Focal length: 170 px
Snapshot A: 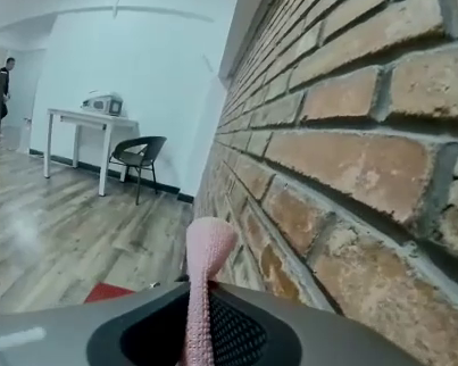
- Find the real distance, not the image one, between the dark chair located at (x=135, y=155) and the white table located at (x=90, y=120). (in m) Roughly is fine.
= 0.6
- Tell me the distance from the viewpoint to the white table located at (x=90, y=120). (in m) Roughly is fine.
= 1.2
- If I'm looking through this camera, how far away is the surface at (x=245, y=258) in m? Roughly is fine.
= 0.2
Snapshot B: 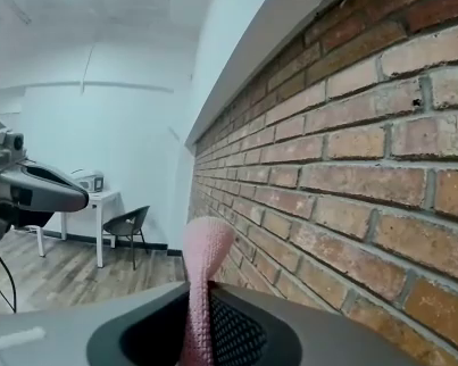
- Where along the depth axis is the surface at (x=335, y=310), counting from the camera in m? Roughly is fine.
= 0.2
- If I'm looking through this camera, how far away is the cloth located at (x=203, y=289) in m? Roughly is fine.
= 0.1
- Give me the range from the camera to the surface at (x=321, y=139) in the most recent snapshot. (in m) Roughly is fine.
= 0.3
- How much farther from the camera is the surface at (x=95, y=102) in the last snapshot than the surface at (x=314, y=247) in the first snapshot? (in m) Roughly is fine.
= 1.6
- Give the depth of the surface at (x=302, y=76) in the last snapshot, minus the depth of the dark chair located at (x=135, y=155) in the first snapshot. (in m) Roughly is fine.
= -1.2
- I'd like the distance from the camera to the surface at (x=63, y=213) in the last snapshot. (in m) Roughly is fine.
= 1.6
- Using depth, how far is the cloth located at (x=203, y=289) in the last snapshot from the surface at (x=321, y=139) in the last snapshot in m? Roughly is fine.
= 0.3
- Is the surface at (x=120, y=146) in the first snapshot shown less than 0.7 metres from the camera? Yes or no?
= no
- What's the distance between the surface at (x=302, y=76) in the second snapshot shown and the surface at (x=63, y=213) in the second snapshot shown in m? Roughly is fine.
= 2.7
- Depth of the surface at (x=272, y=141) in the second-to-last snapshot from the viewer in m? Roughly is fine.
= 0.3
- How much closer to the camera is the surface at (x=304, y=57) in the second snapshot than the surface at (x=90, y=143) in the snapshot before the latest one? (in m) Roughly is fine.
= 1.4
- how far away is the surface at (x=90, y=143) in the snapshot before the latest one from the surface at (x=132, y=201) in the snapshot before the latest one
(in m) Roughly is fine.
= 1.1
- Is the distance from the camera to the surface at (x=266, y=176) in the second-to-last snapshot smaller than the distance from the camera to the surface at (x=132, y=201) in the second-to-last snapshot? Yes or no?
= yes
